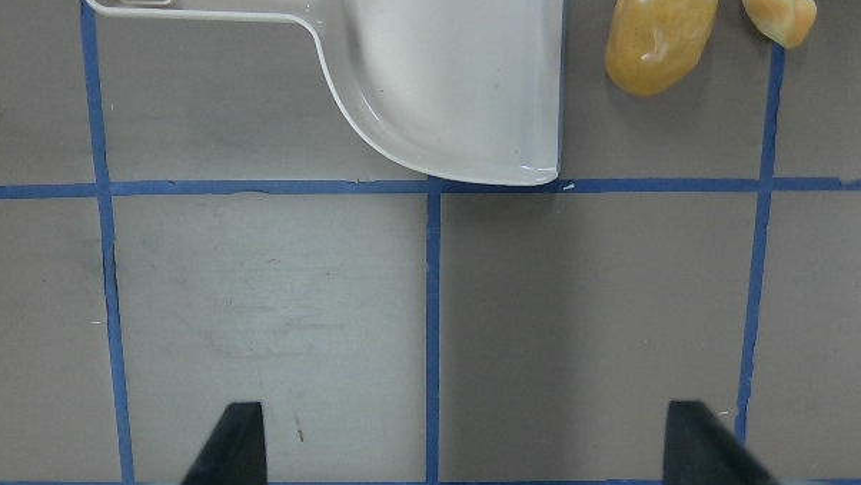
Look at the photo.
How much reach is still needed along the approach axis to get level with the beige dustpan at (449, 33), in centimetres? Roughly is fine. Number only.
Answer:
33
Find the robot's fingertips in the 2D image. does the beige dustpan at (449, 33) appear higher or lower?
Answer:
higher
